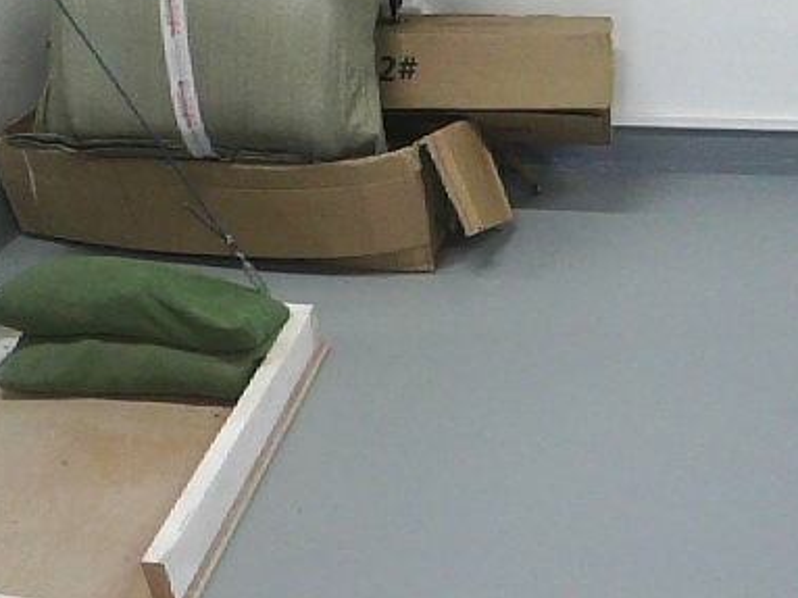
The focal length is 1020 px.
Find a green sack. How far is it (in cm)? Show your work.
Position in the image: (92, 294)
Edges: (129, 337), (137, 261)
Span in the image = √((137 − 129)² + (337 − 261)²) = 76 px
Real span ≈ 13.2 cm
Distance = focal length × real span / span in the image = 1020 × 13.2 / 76 = 177.2 cm
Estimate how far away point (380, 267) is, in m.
2.104
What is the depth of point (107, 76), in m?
1.886
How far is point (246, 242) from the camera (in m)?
2.088
